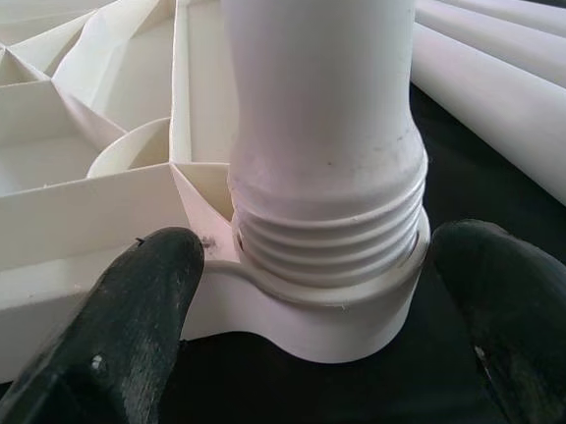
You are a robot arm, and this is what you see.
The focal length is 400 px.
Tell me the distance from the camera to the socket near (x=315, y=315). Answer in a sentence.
It's about 3.6 inches away.
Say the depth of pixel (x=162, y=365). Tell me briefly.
Around 2.8 inches.
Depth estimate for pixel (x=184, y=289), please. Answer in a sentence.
It's roughly 3.2 inches from the lens.
